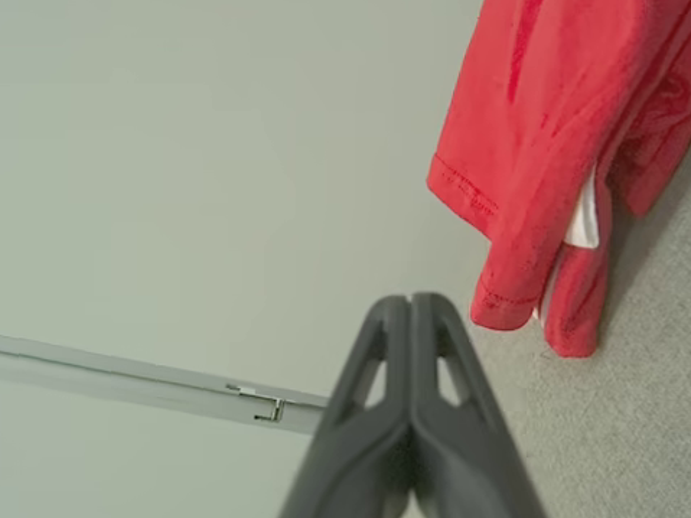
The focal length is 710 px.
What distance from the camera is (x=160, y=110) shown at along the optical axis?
71.2cm

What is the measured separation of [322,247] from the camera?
79.8 centimetres

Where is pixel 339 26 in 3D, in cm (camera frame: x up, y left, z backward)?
(21.9, 0.3, -66.8)

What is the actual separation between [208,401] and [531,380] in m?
0.66

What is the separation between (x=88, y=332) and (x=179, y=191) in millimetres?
217

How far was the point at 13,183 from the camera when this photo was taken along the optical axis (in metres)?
0.75

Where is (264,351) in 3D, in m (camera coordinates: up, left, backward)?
(-0.111, 0.094, -0.868)

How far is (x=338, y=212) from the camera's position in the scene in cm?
77.5

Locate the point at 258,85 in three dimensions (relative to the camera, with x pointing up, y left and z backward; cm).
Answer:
(17.0, 8.1, -69.9)

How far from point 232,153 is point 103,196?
14.7 centimetres

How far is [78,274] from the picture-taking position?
2.646ft

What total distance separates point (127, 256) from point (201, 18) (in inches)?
10.89

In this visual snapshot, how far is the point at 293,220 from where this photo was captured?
0.78 m

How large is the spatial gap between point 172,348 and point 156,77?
0.33 meters

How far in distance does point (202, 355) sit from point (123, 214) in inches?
7.91

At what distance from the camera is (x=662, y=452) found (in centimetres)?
20.9

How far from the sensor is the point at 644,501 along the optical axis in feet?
0.69

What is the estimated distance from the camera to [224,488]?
38.16 inches
